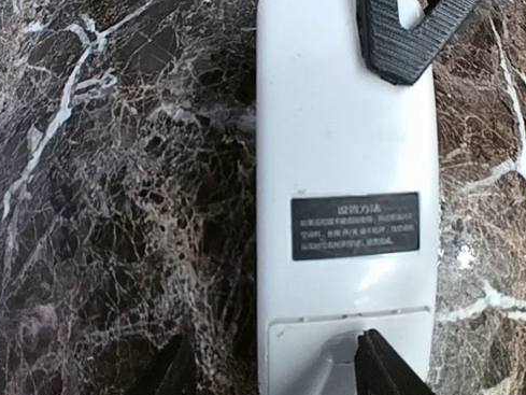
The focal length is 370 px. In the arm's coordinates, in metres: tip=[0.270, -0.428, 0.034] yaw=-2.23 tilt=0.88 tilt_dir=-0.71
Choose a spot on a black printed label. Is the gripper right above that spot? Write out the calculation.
Black printed label: pixel (378, 223)
Spot straight below the gripper: (276, 350)
Error right in the image ≈ 0.028 m
Error up in the image ≈ 0.033 m
Image right, in the arm's axes = (cos(yaw), sin(yaw)) = (cos(-2.23), sin(-2.23)) = (-0.612, -0.790)
Image up, in the arm's axes = (-sin(yaw), cos(yaw)) = (0.790, -0.612)
Move = error right × image right + error up × image up = 0.028 × (-0.612, -0.790) + 0.033 × (0.790, -0.612) = (0.009, -0.042) m
Goal = tip + move = (0.270, -0.428) + (0.009, -0.042) = (0.279, -0.470) m
Distance to move = √(0.009² + (-0.042)²) = 0.043 m
Lined up (within 0.02 m)? 0.043 ≥ 0.02, so no
